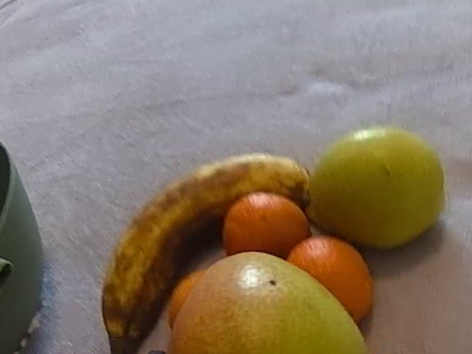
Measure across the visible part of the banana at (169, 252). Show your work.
Actual size ≈ 12.8 cm
Edges: (102, 312), (280, 157)
Size in pixels = √((280 − 102)² + (312 − 157)²) = 236 px
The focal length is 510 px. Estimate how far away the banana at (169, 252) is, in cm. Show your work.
Depth = focal length × actual size ÷ size in pixels = 510 × 12.8 ÷ 236 = 27.7 cm
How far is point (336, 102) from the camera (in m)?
0.337
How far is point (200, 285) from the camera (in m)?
0.129
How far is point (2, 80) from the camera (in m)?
0.526
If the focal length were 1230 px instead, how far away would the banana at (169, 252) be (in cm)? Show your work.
Depth = focal length × actual size ÷ size in pixels = 1230 × 12.8 ÷ 236 = 66.7 cm
